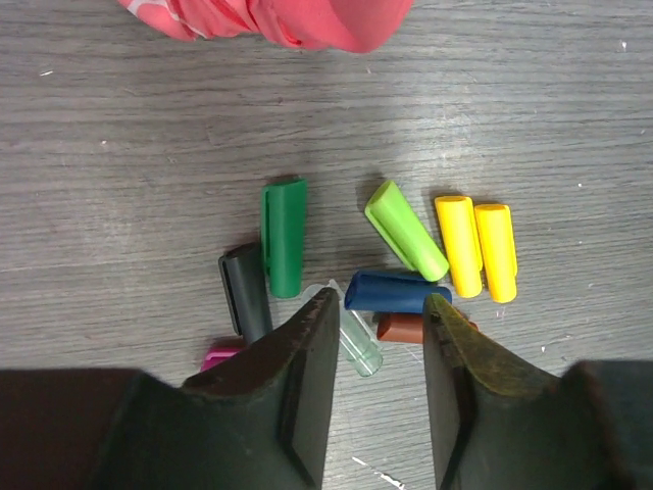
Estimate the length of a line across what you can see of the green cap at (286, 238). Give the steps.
Physical size ≈ 1.4 cm
Edge pixels: (261, 238), (303, 238)
Apparent size = 303 − 261 = 42 px
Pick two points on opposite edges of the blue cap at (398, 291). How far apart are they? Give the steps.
Physical size ≈ 1.4 cm
Edge pixels: (397, 313), (399, 274)
Apparent size = √((399 − 397)² + (313 − 274)²) = 39 px
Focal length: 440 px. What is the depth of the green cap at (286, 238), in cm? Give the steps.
Distance from the camera = focal length × physical size ÷ apparent size = 440 × 1.4 ÷ 42 = 14.7 cm
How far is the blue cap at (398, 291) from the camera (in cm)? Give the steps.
Distance from the camera = focal length × physical size ÷ apparent size = 440 × 1.4 ÷ 39 = 15.8 cm
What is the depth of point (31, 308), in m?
0.144
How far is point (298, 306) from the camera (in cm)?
16.7
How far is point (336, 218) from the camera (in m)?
0.158
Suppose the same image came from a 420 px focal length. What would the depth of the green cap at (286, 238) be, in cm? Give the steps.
Distance from the camera = focal length × physical size ÷ apparent size = 420 × 1.4 ÷ 42 = 14.0 cm
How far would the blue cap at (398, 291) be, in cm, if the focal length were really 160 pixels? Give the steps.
Distance from the camera = focal length × physical size ÷ apparent size = 160 × 1.4 ÷ 39 = 5.7 cm
